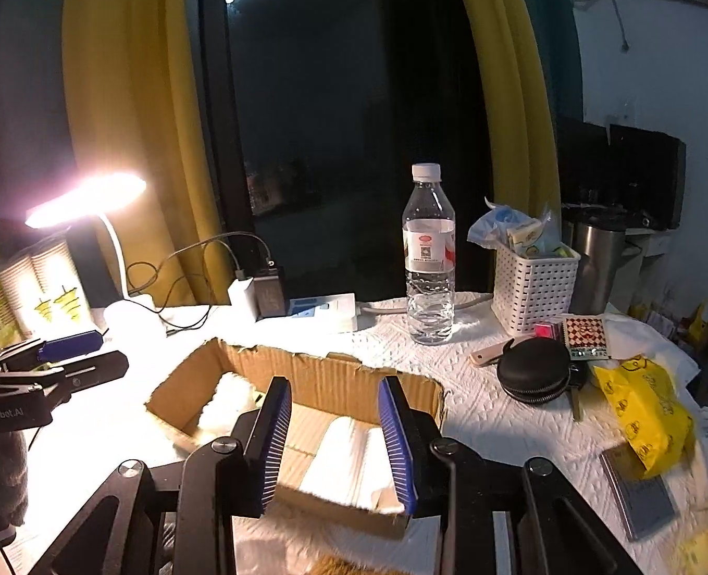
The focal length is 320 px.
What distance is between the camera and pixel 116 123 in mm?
416

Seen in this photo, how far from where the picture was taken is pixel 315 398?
315mm

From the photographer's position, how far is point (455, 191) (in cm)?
91.0

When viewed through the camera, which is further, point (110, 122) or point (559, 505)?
point (110, 122)

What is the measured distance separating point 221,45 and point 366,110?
429mm

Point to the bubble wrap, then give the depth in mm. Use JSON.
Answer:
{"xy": [224, 408], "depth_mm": 275}

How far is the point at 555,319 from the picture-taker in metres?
0.368

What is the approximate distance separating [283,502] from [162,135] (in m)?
0.648

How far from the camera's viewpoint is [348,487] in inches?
8.96

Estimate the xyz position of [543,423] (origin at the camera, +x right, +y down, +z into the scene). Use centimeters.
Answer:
(19.4, 13.4, 26.2)

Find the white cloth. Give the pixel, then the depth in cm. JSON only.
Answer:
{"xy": [339, 455], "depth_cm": 25.5}

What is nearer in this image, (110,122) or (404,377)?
(404,377)

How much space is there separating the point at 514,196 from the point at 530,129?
0.701 ft

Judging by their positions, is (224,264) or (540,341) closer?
(540,341)

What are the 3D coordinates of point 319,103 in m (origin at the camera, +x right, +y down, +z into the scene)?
(-0.086, -0.490, 0.752)

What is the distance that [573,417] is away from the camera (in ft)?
0.843

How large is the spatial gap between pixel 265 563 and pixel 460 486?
6.31 inches

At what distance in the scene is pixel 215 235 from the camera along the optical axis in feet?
2.043

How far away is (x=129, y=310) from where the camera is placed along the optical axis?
1.366 ft

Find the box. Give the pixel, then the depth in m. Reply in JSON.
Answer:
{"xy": [339, 377], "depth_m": 0.297}
